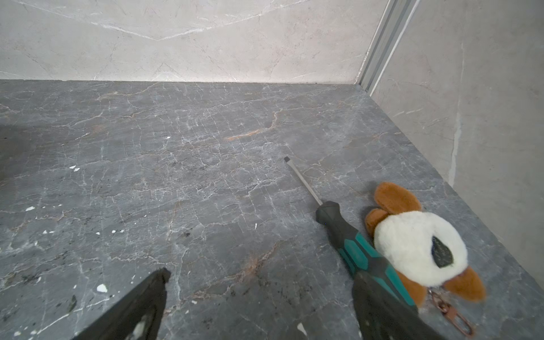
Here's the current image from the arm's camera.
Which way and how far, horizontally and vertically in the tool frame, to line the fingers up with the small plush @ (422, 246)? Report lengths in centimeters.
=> right 13.1 cm, down 3.7 cm
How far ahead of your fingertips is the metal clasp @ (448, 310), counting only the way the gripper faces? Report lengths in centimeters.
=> 3.3 cm
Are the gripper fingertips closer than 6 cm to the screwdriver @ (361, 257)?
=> no
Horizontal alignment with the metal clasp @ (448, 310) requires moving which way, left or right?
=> right
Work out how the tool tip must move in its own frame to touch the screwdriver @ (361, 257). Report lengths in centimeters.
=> right 8.0 cm, down 4.6 cm, forward 5.1 cm
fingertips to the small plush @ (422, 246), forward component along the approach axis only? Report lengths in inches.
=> 2.2 in
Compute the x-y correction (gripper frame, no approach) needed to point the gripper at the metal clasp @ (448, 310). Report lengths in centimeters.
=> right 15.5 cm, down 8.4 cm
